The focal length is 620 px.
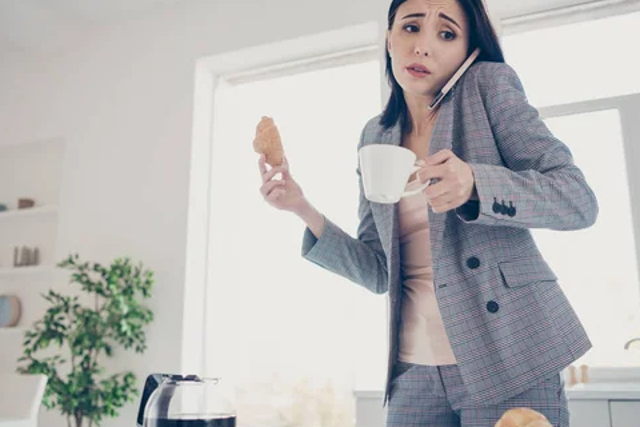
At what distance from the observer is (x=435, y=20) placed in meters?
1.25

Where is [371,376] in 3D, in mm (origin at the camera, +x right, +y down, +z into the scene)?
(263, 835, 3149)

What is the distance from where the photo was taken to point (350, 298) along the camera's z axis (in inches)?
130

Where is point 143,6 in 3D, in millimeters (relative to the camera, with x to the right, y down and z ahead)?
(-1133, -1331, 4040)

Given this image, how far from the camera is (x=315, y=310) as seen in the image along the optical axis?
3.38 m

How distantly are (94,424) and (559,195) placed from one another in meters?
3.33

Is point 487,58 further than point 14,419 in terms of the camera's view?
No

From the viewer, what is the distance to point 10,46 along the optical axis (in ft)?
14.7

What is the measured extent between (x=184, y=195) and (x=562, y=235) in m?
2.09

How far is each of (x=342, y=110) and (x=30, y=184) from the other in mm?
2404

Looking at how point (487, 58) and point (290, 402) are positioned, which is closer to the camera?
point (487, 58)

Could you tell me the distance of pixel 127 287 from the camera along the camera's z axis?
3378mm

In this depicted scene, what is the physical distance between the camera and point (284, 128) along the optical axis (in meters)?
3.84

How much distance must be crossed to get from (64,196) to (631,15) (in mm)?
3472

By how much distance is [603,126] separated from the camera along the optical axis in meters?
3.00

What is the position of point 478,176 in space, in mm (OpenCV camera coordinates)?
(237, -55, 922)

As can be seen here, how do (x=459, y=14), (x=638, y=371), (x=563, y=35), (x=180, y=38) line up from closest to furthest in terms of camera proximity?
(x=459, y=14) → (x=638, y=371) → (x=563, y=35) → (x=180, y=38)

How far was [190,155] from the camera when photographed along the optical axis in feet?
12.1

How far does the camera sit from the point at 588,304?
2.85 meters

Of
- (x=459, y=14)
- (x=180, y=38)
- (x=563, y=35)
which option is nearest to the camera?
(x=459, y=14)

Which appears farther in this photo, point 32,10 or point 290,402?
point 32,10

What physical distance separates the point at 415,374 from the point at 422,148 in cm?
47

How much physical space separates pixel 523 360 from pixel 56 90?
4.11m
